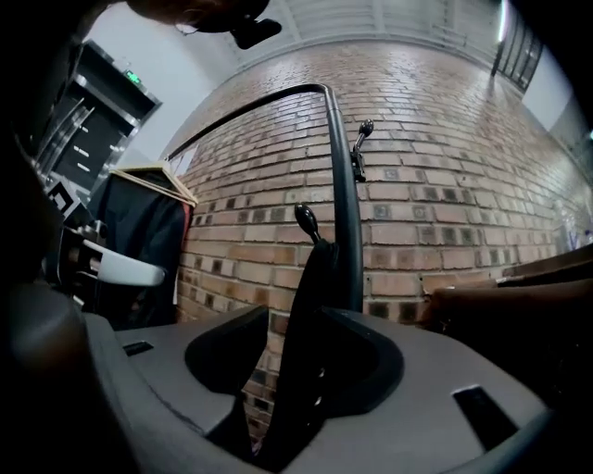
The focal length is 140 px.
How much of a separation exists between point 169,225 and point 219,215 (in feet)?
0.770

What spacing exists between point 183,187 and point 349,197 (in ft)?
2.507

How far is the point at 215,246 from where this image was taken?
1.586 ft

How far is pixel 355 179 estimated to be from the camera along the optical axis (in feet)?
0.428

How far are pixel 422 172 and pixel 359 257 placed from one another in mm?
457

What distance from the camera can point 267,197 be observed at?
0.469 meters

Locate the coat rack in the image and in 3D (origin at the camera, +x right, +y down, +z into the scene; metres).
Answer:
(346,204), at (0.048, -0.031, 0.132)

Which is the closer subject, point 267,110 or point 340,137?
point 340,137

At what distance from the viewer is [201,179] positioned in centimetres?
66.9

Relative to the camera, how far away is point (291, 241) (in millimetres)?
395

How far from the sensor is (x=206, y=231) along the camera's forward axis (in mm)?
524

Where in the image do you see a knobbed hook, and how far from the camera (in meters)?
[307,220], 0.134 meters

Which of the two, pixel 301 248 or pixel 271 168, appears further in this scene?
pixel 271 168

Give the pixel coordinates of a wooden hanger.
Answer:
[157,173]

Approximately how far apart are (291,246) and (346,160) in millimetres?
290

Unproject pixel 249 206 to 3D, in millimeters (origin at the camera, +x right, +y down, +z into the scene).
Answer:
(-170, -104, 482)

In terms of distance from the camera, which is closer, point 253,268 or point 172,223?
point 253,268

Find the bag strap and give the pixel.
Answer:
[310, 306]

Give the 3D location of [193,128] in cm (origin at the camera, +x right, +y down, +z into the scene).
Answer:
(-123.6, -128.1, 118.8)

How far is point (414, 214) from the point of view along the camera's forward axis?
0.311 m

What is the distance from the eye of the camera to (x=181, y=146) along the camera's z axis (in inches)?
18.64

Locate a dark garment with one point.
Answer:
(145, 241)
